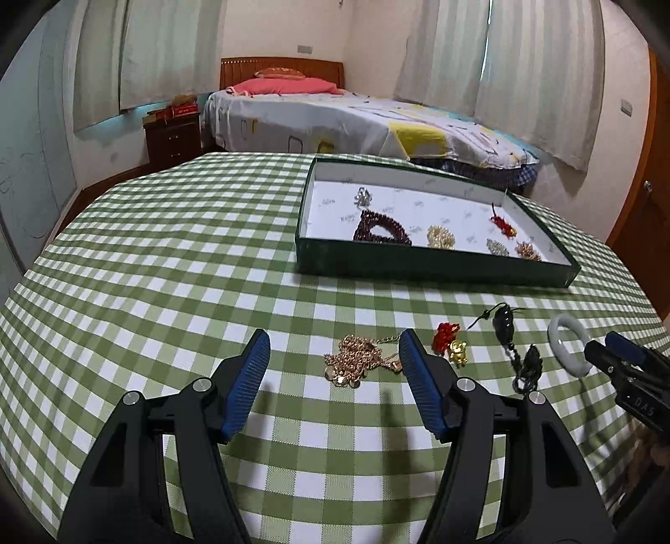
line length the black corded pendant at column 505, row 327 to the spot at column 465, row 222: 18.1 centimetres
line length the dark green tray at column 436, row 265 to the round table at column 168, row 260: 23.8 centimetres
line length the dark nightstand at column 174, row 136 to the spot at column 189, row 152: 19.9 centimetres
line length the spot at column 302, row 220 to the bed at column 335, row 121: 56.0 centimetres
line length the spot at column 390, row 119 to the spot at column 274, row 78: 175.1 centimetres
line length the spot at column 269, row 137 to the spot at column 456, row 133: 75.2 centimetres
